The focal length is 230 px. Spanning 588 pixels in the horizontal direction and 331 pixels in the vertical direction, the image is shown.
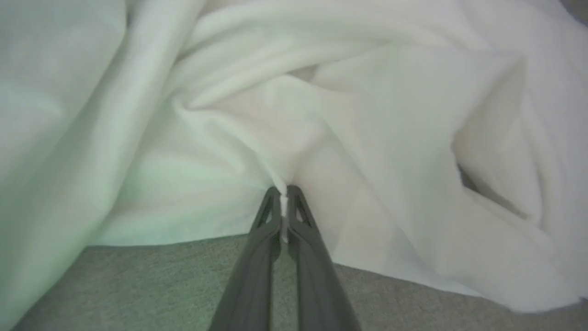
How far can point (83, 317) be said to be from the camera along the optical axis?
0.337ft

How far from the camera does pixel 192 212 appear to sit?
10.3cm

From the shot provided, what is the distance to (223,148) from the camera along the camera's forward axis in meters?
0.10

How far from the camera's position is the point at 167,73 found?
97 mm

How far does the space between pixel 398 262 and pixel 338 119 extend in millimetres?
69

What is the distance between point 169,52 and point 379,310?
0.468 ft

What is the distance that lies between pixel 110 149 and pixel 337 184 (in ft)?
0.33

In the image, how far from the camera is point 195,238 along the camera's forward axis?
103 mm

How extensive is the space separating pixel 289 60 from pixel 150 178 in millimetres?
84

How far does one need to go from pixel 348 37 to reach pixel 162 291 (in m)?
0.14

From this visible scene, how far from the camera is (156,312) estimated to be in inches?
4.05

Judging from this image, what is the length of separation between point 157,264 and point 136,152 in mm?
53

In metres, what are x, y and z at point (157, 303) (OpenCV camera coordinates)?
(-0.063, 0.067, 0.103)

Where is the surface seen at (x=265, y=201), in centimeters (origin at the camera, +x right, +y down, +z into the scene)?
(-1.1, 1.7, 9.3)

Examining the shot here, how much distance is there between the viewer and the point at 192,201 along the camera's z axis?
0.10 m

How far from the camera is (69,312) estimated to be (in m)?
0.10

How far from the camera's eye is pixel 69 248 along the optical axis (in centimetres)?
9.4

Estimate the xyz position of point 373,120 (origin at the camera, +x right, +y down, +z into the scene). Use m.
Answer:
(0.036, -0.018, 0.101)
